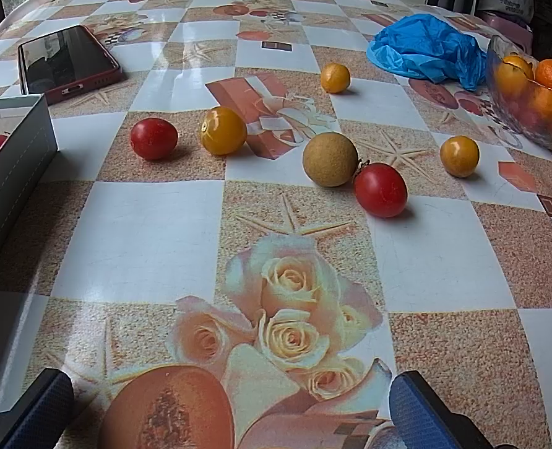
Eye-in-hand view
Input: From this vantage point, how far off is point (503, 99)?
A. 5 inches B. 10 inches C. 45 inches D. 21 inches
Output: B
Input: What's the camera depth reading for point (137, 50)?
A. 11 inches B. 17 inches
Output: A
Input: What's the as-the-crow-flies distance from point (237, 135) to point (547, 344)?
A. 10 inches B. 7 inches
Output: B
Input: Is point (237, 135) further away from the camera than point (373, 70)?
A. Yes B. No
Output: B
Input: how far away is point (547, 344) from the camera in this shot
A. 1 inch B. 3 inches C. 5 inches D. 10 inches
Output: C
Input: What distance is point (302, 218) from the camera at?
A. 6 inches B. 18 inches C. 13 inches D. 9 inches
Output: A
Input: Give the depth of point (202, 295) relative to the camera.
A. 5 inches B. 11 inches
Output: A
